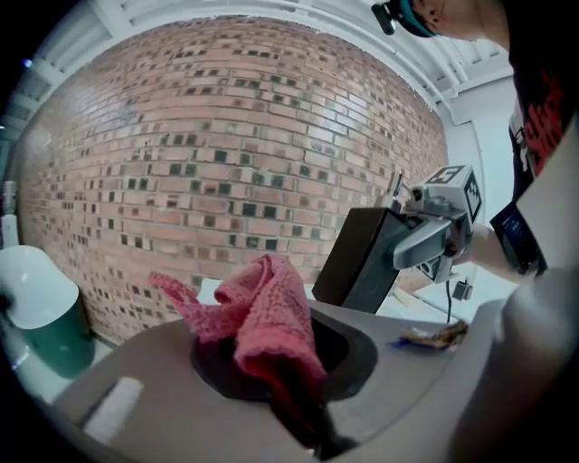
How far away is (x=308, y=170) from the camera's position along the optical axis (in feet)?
1.731

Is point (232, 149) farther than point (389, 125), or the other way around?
point (389, 125)

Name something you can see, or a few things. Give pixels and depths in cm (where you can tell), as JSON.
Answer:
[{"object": "cloth", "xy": [267, 316]}, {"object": "dispenser", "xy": [363, 258], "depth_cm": 11.5}, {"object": "tub", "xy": [37, 307]}, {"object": "wall", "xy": [225, 136], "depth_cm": 43.0}]

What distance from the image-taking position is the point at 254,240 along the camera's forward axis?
1.678ft

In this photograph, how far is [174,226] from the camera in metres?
0.426

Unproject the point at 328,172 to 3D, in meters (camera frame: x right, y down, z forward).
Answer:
(0.144, -0.243, 0.551)

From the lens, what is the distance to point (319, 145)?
525 mm

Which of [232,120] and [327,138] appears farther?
[327,138]

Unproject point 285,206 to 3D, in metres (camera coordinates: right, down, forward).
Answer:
(-0.038, -0.087, 0.524)

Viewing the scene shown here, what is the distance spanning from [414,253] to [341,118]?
2.342ft

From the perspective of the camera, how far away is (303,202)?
1.772ft

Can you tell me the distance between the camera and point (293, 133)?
49.2cm

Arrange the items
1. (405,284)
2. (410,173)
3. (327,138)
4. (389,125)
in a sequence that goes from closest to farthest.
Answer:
(327,138) < (389,125) < (410,173) < (405,284)

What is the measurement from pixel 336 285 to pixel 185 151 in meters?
0.644

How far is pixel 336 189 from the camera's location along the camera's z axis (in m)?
0.570

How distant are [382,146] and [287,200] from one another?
2.036ft

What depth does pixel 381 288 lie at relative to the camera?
0.123 m

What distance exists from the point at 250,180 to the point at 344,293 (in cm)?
48.5
